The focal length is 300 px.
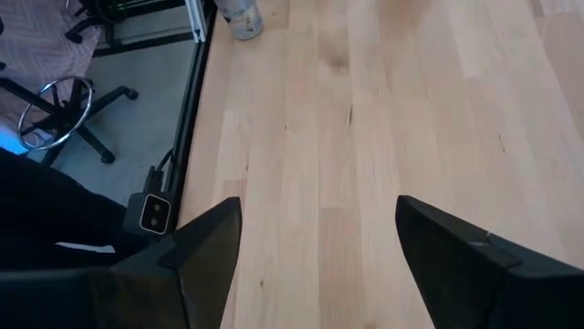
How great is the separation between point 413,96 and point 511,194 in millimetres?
157

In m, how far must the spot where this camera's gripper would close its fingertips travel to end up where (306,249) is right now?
0.24

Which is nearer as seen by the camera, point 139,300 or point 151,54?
point 139,300

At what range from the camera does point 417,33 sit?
0.42 metres

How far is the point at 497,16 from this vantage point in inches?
15.65

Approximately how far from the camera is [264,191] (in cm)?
37.7

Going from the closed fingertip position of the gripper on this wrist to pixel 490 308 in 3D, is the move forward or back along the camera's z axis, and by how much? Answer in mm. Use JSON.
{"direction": "back", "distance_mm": 47}

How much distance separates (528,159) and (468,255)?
1.084 ft

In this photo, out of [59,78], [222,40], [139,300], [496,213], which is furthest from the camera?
[59,78]

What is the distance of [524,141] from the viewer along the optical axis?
1.068ft

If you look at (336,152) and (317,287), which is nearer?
(317,287)

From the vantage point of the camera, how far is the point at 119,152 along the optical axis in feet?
5.20

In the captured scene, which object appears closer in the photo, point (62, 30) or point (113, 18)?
point (113, 18)

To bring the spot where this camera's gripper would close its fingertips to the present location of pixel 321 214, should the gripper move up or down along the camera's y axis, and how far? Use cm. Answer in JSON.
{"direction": "down", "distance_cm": 3.9}

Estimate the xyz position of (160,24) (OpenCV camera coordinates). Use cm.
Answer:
(-88.9, -94.3, 198.0)

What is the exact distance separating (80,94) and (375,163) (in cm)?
196.9

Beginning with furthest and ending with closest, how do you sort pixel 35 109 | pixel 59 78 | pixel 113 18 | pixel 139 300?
pixel 59 78, pixel 35 109, pixel 113 18, pixel 139 300

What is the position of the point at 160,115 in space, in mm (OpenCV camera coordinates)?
(-725, -269, 1621)

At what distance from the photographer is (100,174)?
1557 millimetres

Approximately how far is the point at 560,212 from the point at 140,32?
2.35m

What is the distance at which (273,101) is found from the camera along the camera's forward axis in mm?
432

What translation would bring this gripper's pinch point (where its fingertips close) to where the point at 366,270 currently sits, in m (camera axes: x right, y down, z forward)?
(0.068, 0.093, 0.204)

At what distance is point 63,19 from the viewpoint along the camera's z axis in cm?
209.3

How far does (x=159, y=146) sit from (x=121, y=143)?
0.831 feet

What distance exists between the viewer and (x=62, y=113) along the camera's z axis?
5.403ft

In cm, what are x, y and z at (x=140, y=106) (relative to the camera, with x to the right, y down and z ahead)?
(-87.4, -33.4, 169.3)
